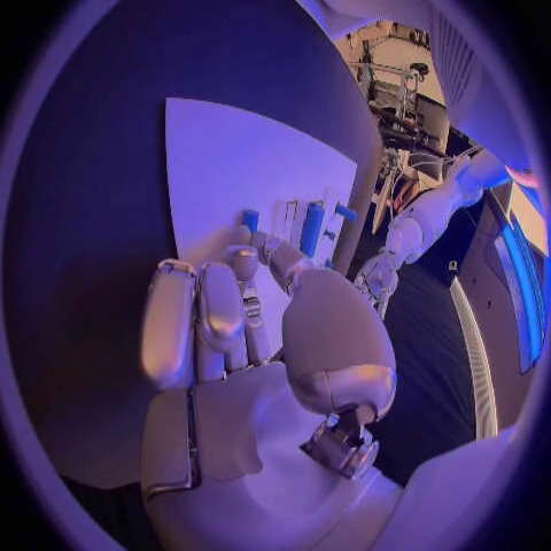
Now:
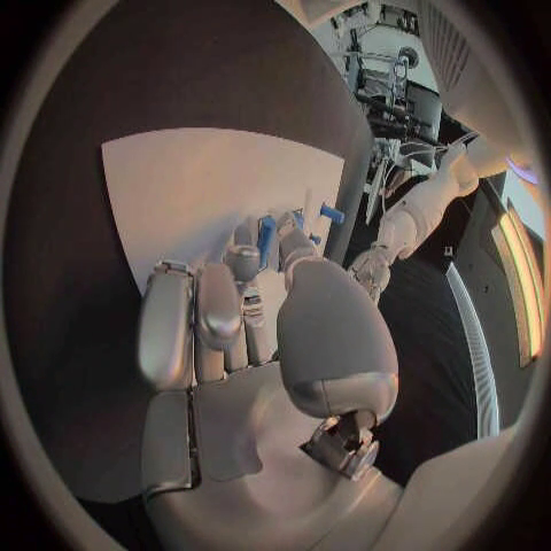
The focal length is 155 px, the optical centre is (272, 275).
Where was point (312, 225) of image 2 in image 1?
[328, 221]
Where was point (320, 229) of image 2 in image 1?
[335, 226]
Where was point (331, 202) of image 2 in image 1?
[345, 201]
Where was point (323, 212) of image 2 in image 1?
[337, 211]
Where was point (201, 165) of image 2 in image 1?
[244, 143]
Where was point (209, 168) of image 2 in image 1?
[250, 146]
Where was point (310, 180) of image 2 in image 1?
[328, 178]
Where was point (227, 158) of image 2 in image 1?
[265, 142]
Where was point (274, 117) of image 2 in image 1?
[303, 115]
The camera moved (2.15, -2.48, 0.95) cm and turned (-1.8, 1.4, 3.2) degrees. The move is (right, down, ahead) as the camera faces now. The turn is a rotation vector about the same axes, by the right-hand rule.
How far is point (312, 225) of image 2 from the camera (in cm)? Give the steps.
In image 1: (328, 221)
Lens distortion: too large to triangulate
Depth by eye ≈ 27.2 cm
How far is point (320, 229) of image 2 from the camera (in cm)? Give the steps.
In image 1: (335, 226)
Lens distortion: too large to triangulate
Depth by eye ≈ 31.4 cm
